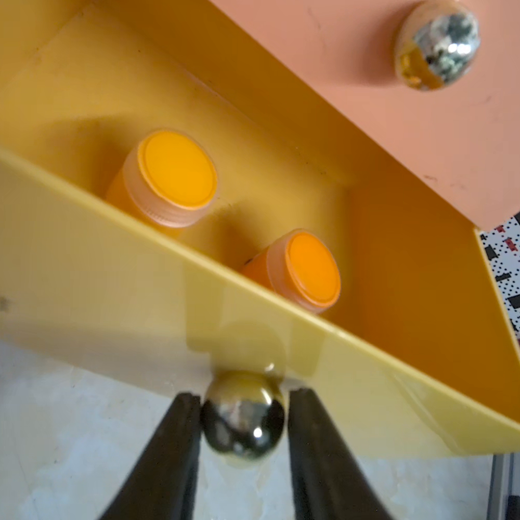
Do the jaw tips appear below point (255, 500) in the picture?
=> No.
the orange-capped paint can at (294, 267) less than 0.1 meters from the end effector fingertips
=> yes
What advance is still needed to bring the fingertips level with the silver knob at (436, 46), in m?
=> About 0.042 meters, forward only.
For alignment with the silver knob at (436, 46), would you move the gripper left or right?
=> Right.
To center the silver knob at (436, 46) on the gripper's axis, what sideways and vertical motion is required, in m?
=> The gripper should go 0.052 meters right and 0.083 meters up.
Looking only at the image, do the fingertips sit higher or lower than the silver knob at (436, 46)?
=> The fingertips are lower in the image.
